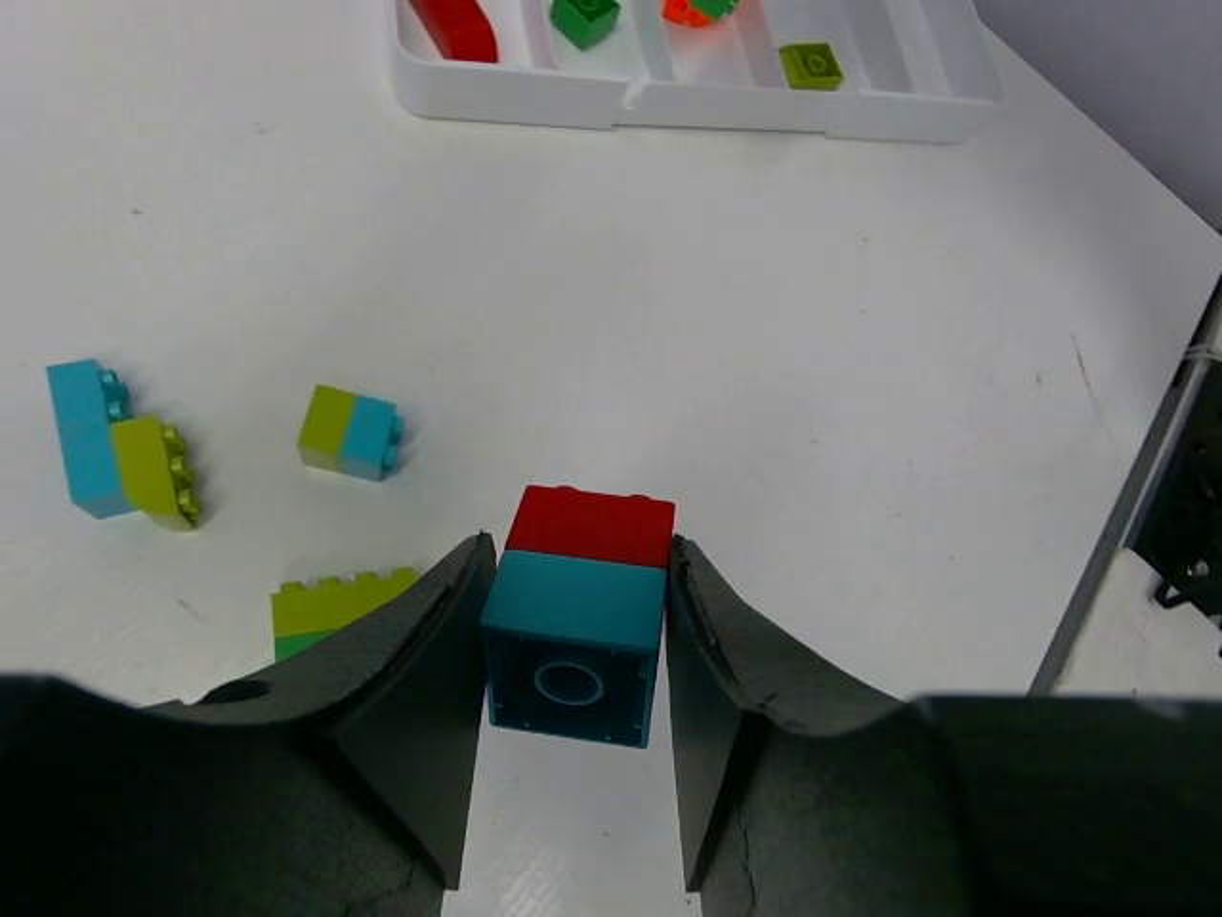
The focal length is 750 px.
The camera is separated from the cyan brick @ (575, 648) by 5.2 inches.
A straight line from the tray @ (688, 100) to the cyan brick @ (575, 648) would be 17.1 inches long.
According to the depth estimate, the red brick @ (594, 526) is 5.7 inches from the camera.
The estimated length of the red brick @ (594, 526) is 1.2 inches.
